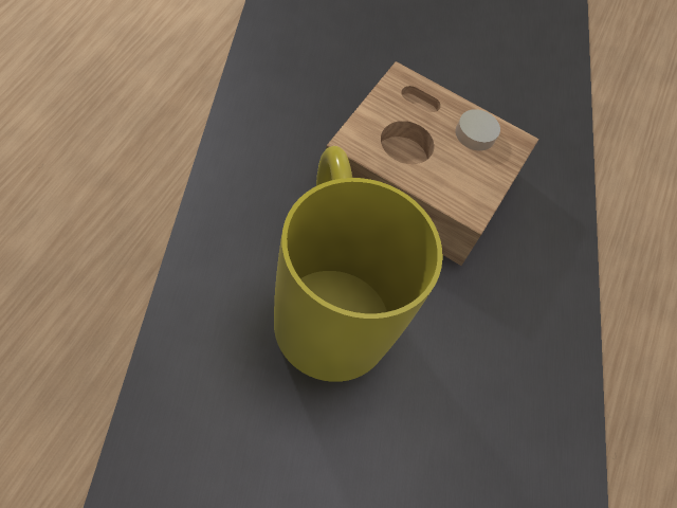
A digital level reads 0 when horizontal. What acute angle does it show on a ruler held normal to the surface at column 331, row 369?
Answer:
4 degrees.
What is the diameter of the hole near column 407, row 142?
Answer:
3.1 cm.
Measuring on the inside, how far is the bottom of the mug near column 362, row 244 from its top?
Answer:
7.8 cm.
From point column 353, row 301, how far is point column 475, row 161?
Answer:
10.8 cm.
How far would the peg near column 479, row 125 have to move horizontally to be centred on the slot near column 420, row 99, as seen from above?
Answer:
3.9 cm.
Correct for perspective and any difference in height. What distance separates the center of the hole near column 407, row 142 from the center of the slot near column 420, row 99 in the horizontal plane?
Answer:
3.5 cm.
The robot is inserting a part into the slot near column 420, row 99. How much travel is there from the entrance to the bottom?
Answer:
0.7 cm.
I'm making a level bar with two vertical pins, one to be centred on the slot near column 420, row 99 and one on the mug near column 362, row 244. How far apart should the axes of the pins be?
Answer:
14.4 cm.
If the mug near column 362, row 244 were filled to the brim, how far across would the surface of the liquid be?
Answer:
6.6 cm.
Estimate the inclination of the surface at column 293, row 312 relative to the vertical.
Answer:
2 degrees.
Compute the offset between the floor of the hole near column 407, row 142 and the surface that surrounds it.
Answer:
1.4 cm.
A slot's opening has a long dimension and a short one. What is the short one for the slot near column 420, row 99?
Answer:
1.3 cm.
